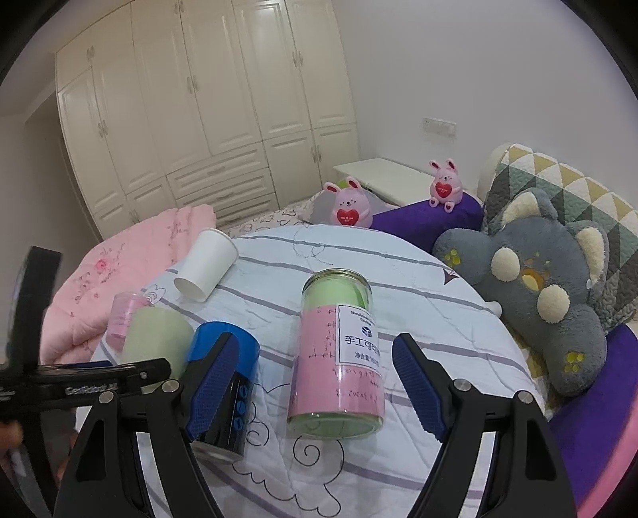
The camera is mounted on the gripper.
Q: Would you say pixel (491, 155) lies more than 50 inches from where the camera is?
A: no
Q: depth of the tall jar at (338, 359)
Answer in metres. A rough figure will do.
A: approx. 0.15 metres
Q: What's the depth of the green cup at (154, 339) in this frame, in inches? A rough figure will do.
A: approx. 7 inches
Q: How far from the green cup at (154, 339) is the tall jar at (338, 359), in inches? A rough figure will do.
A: approx. 7 inches
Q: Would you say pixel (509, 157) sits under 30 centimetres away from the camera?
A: no
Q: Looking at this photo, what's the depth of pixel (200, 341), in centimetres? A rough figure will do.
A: approx. 18 centimetres
